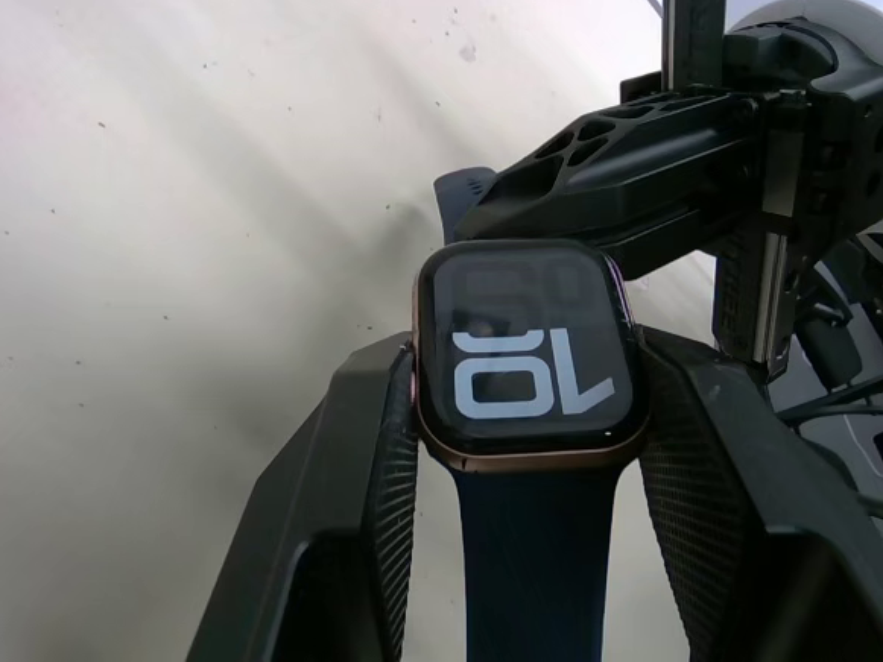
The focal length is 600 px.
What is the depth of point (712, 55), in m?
0.13
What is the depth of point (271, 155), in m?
0.20
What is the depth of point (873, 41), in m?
0.13
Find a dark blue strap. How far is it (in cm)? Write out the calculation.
Location: (525, 564)
Endpoints: (466, 567), (607, 564)
Apparent size = sqrt((607 - 466)**2 + (567 - 564)**2) = 141 px
True size ~ 2.1 cm
Depth = focal length * true size / apparent size = 600 * 2.1 / 141 = 8.9 cm
